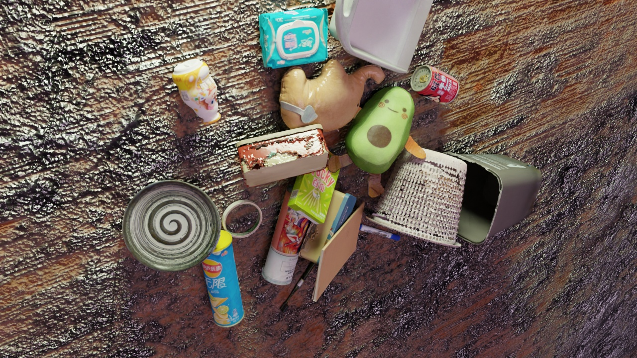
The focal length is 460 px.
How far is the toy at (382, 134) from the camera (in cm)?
97.6
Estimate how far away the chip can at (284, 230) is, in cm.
100.2
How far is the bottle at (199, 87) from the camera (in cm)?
78.8
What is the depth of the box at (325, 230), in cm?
101.1
